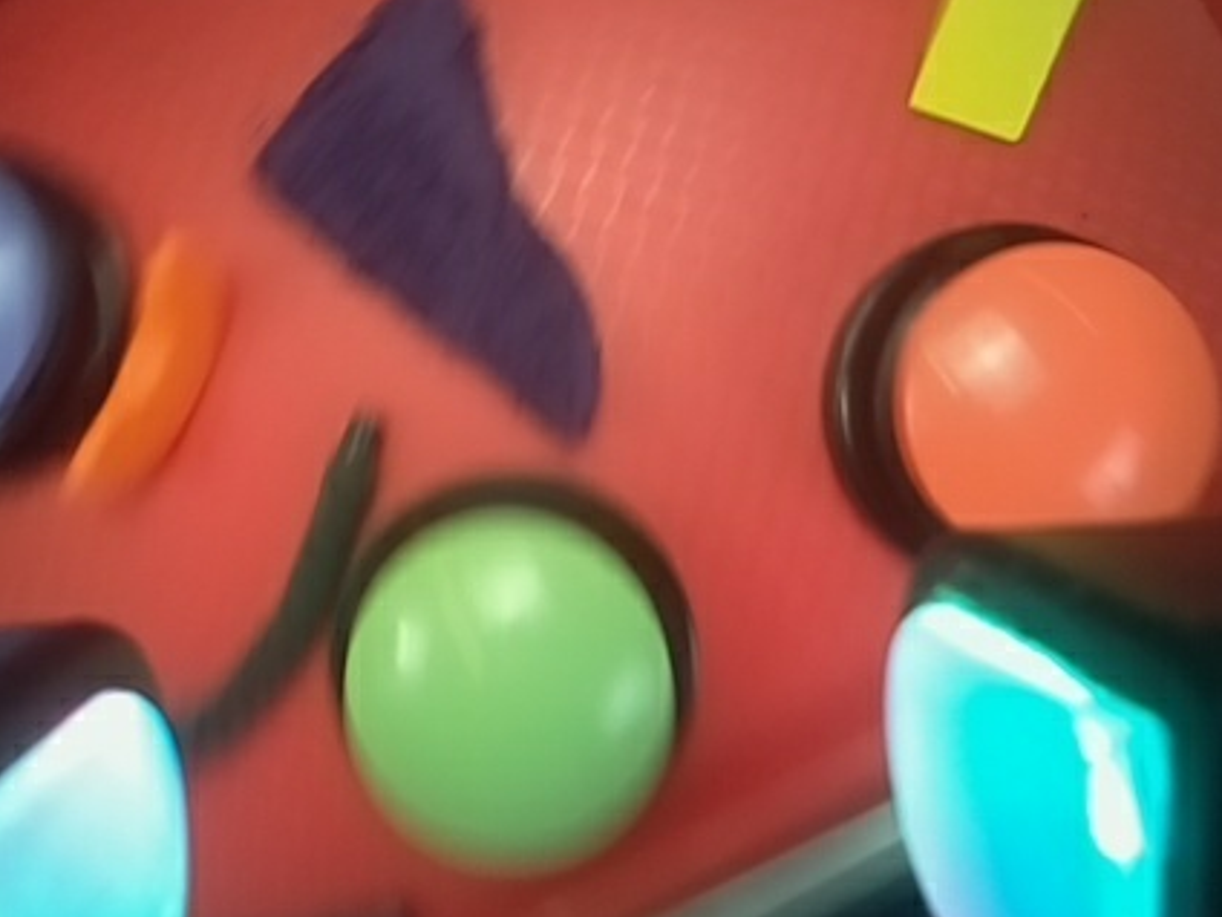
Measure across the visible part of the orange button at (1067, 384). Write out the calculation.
Real size ≈ 7.3 cm
Edge pixels: (894, 384), (1214, 384)
Size in pixels = 1214 - 894 = 320 px
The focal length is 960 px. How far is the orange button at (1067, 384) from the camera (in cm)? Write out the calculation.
Depth = focal length · real size / size in pixels = 960 · 7.3 / 320 = 21.9 cm
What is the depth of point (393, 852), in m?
0.23
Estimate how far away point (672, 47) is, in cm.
24.5
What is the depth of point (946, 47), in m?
0.24
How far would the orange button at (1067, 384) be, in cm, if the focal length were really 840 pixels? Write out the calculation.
Depth = focal length · real size / size in pixels = 840 · 7.3 / 320 = 19.2 cm
